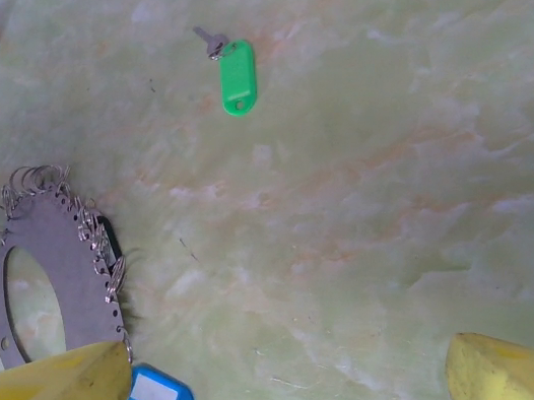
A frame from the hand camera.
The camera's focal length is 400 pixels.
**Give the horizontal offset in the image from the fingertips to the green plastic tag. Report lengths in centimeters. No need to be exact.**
3 centimetres to the left

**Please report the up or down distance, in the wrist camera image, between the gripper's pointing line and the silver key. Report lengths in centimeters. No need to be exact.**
6 centimetres up

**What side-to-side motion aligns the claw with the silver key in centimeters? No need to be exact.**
4 centimetres to the left

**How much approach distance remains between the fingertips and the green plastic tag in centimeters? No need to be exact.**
18 centimetres

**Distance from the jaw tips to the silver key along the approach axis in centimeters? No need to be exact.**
20 centimetres

